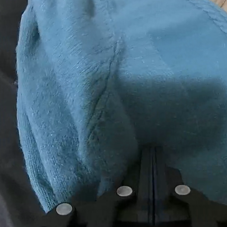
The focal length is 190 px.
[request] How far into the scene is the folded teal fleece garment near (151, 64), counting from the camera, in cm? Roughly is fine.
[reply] 14 cm
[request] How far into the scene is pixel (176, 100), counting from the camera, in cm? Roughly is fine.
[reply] 12 cm
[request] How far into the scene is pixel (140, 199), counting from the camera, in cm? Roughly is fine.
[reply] 8 cm
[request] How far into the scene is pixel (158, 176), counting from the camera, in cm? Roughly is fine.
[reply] 9 cm
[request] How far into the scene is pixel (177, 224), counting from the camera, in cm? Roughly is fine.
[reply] 7 cm
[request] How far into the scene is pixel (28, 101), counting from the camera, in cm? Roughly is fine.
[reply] 12 cm
